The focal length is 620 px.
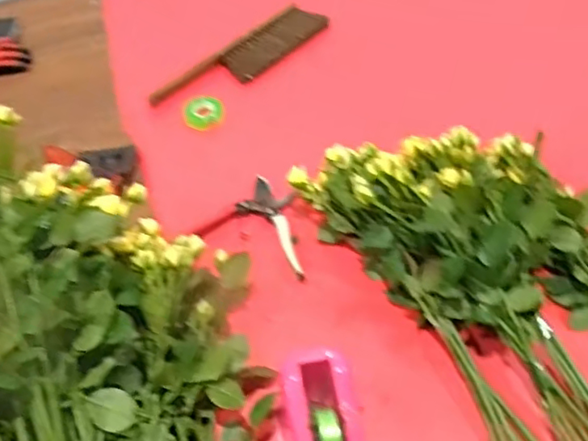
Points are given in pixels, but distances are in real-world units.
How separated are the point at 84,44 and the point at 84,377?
775 mm

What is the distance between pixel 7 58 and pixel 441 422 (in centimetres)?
94.0

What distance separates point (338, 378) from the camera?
0.60m

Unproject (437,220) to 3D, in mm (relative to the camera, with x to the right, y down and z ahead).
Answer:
(160, 0, 699)

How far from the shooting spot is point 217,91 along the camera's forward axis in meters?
1.02

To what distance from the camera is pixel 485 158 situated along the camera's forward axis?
0.78 metres

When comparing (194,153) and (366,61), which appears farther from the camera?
(366,61)

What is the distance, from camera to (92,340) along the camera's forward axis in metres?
0.57

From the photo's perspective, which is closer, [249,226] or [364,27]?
[249,226]

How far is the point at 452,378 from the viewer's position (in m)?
0.69

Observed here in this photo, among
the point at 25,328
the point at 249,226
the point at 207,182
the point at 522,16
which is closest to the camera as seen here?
the point at 25,328

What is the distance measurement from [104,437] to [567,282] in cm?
55.0

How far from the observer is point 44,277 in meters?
0.59

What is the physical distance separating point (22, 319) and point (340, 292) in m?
0.38

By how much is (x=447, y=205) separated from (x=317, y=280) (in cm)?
18.5

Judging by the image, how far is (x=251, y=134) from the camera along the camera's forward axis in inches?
39.76

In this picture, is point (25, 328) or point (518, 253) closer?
point (25, 328)

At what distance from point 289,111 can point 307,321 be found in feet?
1.41

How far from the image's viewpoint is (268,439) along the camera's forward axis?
659 millimetres

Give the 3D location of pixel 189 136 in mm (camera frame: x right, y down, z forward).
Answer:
(-168, -134, 983)

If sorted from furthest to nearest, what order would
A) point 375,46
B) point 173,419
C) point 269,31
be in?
point 375,46 > point 269,31 > point 173,419

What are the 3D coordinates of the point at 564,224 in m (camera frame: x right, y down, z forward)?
(0.326, 0.004, 0.767)

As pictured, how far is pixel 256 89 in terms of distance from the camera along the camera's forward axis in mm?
1048
